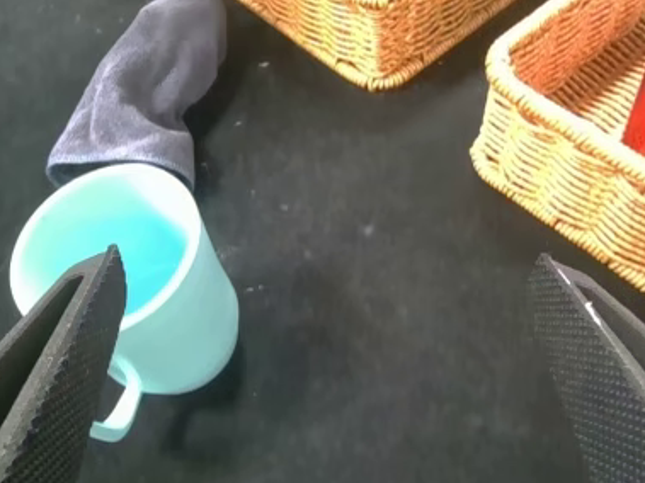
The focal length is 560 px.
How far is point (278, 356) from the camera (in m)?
0.285
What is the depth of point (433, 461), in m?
0.246
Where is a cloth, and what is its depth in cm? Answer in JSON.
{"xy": [154, 79], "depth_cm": 34.1}
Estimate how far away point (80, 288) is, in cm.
10.9
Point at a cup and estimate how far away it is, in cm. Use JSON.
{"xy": [126, 206], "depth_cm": 24.7}
